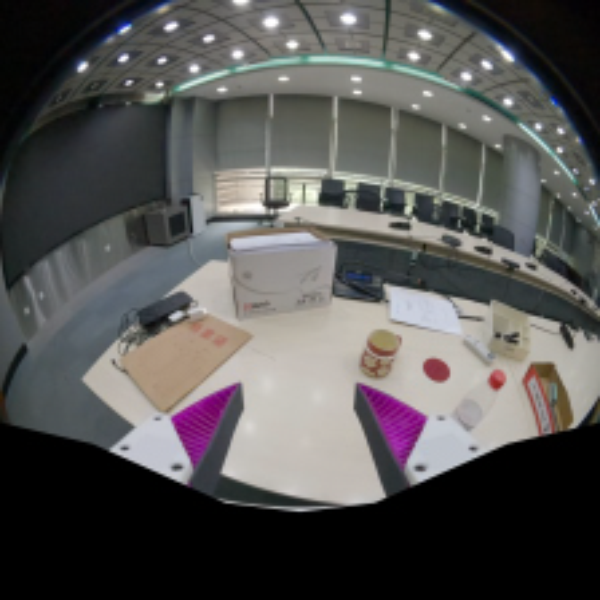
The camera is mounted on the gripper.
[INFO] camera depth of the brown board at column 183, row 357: 21.7 inches
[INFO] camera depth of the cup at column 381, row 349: 19.7 inches
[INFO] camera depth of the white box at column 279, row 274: 26.7 inches
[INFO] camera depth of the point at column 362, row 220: 83.5 inches
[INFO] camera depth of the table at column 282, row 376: 21.2 inches
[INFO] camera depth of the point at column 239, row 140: 166.5 inches
